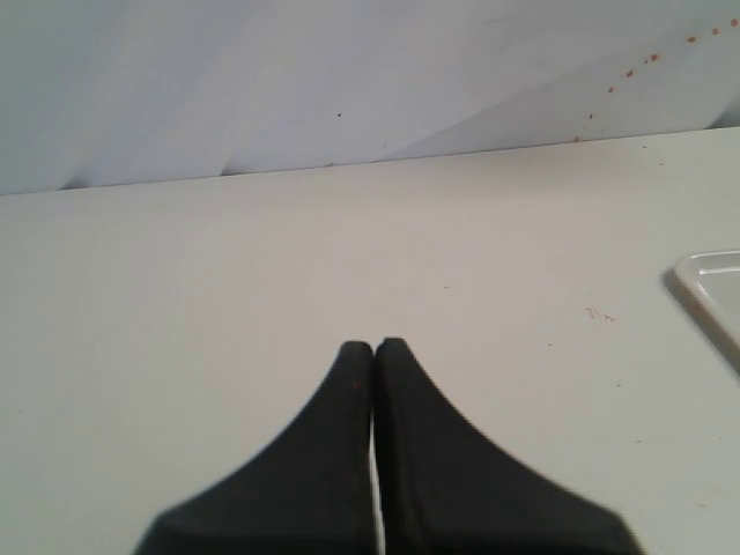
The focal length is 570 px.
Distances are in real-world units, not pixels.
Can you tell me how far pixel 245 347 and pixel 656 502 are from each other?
0.264 meters

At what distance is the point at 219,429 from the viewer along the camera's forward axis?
0.344 metres

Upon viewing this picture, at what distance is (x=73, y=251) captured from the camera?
21.10 inches

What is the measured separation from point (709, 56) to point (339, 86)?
39.4 centimetres

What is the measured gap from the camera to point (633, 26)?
1.892 feet

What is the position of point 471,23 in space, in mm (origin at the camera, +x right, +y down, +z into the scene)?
(100, -221, 555)

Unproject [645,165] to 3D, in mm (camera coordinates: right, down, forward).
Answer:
(287, -89, 592)

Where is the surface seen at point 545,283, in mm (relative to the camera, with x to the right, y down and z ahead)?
(136, 25, 437)

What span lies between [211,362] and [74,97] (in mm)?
339

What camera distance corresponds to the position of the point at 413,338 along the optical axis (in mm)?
398

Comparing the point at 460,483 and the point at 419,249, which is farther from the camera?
the point at 419,249

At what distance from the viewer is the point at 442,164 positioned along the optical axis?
2.077ft

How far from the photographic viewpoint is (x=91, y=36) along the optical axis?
1.737 feet

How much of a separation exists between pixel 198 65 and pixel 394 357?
0.513m

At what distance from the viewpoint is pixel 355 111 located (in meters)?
0.602

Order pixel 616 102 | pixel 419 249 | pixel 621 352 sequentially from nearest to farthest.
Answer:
pixel 621 352 < pixel 419 249 < pixel 616 102

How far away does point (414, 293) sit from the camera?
44.0 centimetres

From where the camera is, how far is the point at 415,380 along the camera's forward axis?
0.337ft

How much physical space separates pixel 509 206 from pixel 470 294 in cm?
14.4

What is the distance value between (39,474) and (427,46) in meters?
0.474

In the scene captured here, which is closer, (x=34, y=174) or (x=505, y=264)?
(x=505, y=264)

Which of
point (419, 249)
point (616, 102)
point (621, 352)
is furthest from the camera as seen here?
point (616, 102)

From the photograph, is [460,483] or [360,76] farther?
[360,76]
